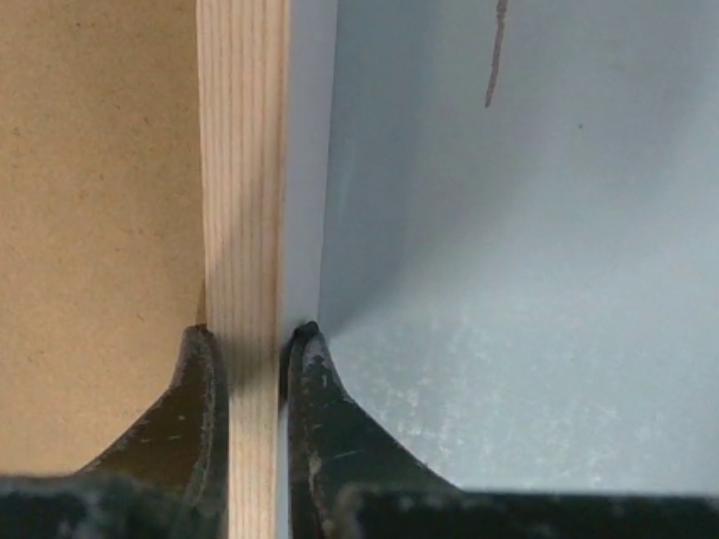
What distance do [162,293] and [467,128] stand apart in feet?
0.23

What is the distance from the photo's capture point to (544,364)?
0.14m

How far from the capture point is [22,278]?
0.16 meters

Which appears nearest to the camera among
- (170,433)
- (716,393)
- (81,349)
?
(170,433)

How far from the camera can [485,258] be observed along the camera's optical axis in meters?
0.13

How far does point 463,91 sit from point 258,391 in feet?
0.19

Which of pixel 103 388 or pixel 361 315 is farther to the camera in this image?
pixel 103 388

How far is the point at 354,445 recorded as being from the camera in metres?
0.09

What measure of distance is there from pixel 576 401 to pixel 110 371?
0.10m

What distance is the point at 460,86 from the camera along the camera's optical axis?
0.12 meters

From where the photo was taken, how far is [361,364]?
0.15 metres

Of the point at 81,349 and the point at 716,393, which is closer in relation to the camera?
the point at 716,393

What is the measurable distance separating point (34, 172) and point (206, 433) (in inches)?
3.32

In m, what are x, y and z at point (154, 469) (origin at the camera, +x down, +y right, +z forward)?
(0.022, -0.023, 0.078)

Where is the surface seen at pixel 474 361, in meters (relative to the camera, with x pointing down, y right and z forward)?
(0.018, 0.022, 0.146)

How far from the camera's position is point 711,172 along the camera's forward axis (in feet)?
0.38

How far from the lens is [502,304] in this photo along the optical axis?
13.8 cm

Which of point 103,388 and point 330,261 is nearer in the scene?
point 330,261

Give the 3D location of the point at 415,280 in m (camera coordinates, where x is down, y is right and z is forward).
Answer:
(0.002, 0.010, 0.141)

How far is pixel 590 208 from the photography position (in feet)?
0.41

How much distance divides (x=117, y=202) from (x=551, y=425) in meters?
0.10

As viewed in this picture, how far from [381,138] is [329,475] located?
69 mm

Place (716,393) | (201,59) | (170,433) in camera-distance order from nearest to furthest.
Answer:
(170,433)
(201,59)
(716,393)
